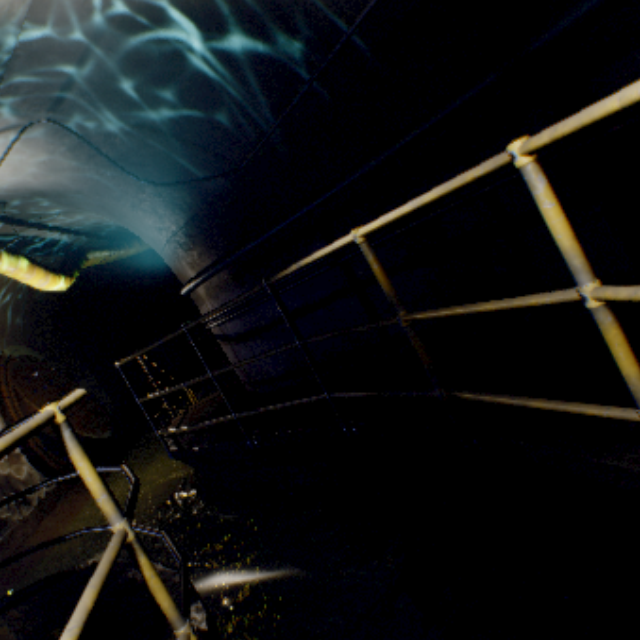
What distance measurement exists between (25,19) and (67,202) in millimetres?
3747

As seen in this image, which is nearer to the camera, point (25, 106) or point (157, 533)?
point (157, 533)

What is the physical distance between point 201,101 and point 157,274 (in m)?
13.1

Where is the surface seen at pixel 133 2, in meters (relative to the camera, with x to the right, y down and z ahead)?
(-1.45, -2.38, 4.58)

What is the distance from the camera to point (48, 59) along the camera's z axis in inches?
195

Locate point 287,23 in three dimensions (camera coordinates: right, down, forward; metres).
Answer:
(-0.29, -2.16, 4.62)

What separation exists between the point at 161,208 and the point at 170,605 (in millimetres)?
5424

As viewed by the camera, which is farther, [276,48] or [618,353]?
[276,48]

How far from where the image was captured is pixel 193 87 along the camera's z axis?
5376 millimetres

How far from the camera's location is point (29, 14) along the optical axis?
173 inches

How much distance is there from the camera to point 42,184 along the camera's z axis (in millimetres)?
6976

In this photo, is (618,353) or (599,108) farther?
(618,353)

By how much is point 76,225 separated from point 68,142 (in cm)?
511

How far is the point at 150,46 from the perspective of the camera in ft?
16.4

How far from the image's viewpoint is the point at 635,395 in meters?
2.11

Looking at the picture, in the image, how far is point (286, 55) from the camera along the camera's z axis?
488cm

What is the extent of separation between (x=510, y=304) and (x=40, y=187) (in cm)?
647

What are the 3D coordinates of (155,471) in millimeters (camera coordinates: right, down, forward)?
(-3276, 2984, 11307)

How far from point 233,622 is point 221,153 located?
425cm

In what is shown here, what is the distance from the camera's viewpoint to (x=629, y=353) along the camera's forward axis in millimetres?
2086

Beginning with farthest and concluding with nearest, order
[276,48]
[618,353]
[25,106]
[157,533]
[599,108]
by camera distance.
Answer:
[25,106], [276,48], [157,533], [618,353], [599,108]

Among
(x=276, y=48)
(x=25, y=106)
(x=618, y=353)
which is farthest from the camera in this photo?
(x=25, y=106)

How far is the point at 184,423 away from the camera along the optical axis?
27.6ft
